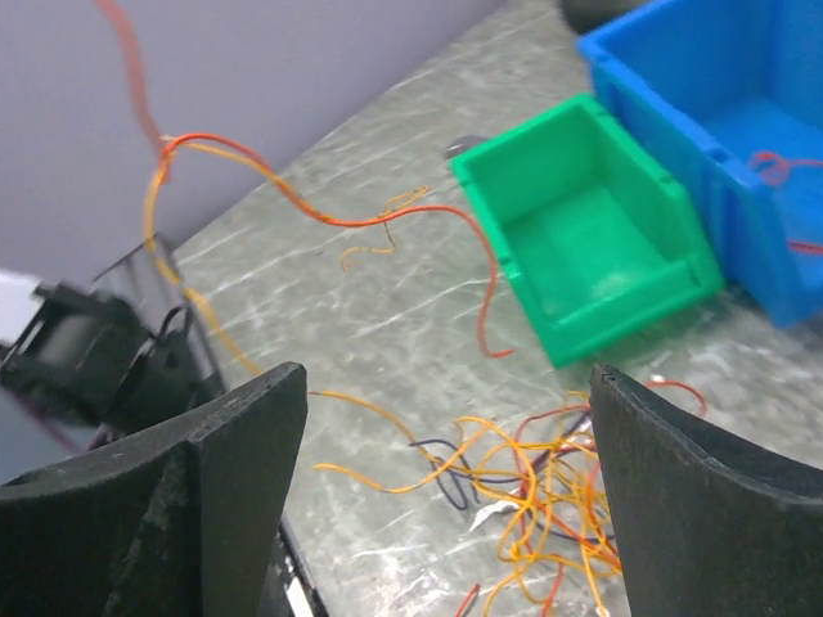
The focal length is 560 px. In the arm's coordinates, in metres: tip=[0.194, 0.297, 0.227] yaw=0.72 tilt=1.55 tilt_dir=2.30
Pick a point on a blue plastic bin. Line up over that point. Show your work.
Blue plastic bin: pixel (738, 77)
Where the gripper would land: (591, 571)
Offset right in the image ≈ 0.178 m
Offset up in the image ≈ 0.360 m
Image right, in the arm's axes = (cos(yaw), sin(yaw)) = (cos(0.72), sin(0.72)) = (0.752, 0.659)
Image up, in the arm's axes = (-sin(yaw), cos(yaw)) = (-0.659, 0.752)
Move = offset right × image right + offset up × image up = 0.178 × (0.752, 0.659) + 0.360 × (-0.659, 0.752) = (-0.103, 0.388) m
New position = tip + move = (0.194, 0.297) + (-0.103, 0.388) = (0.091, 0.685) m
Distance to move = √((-0.103)² + 0.388²) = 0.401 m
Lined up before the move (within 0.02 m)? 0.401 ≥ 0.02, so no
